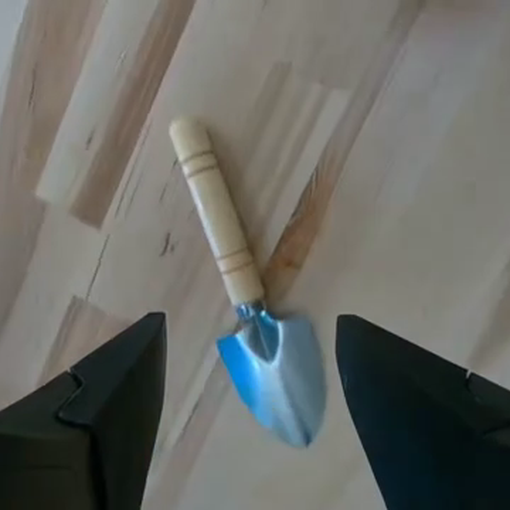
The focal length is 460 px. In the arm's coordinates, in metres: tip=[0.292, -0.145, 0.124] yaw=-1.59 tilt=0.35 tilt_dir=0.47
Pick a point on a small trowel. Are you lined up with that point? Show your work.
Small trowel: at (247, 306)
Going straight down, the gripper lands at: (270, 287)
Error right in the picture ≈ -0.010 m
Error up in the picture ≈ -0.008 m
Picture right, in the arm's axes = (cos(yaw), sin(yaw)) = (cos(-1.59), sin(-1.59)) = (-0.019, -1.000)
Picture up, in the arm's axes = (-sin(yaw), cos(yaw)) = (1.000, -0.019)
Move = error right × picture right + error up × picture up = -0.010 × (-0.019, -1.000) + (-0.008) × (1.000, -0.019) = (-0.008, 0.010) m
Target = tip + move = (0.292, -0.145) + (-0.008, 0.010) = (0.284, -0.135) m
Length of the move = √((-0.008)² + 0.010²) = 0.013 m
Lined up (within 0.02 m)? 0.013 < 0.02, so yes
